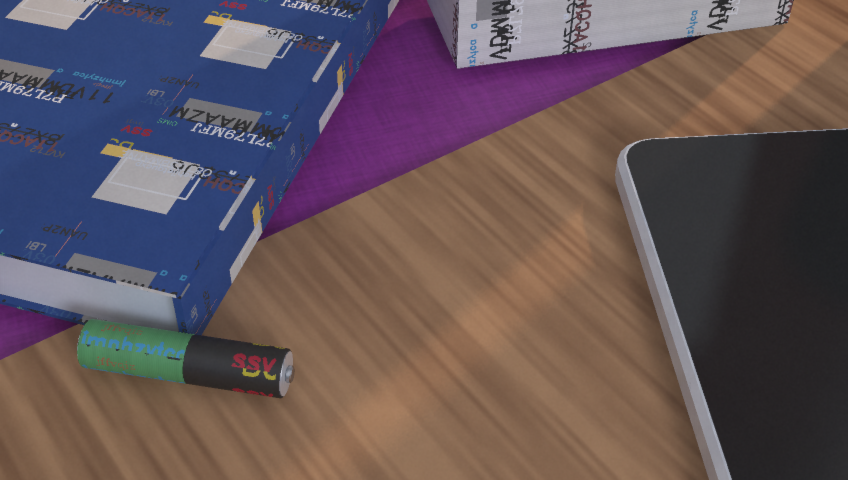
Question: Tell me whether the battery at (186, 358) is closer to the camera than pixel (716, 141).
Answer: yes

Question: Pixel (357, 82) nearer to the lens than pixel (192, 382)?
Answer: no

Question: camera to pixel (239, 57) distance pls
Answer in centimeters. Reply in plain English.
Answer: It's about 30.1 centimetres away.

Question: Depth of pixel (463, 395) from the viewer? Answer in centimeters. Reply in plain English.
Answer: It's roughly 24.6 centimetres from the lens.

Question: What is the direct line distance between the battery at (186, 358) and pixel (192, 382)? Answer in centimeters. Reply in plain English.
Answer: 0.6 centimetres

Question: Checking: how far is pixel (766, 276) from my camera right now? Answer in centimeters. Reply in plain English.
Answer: The depth is 26.1 centimetres.

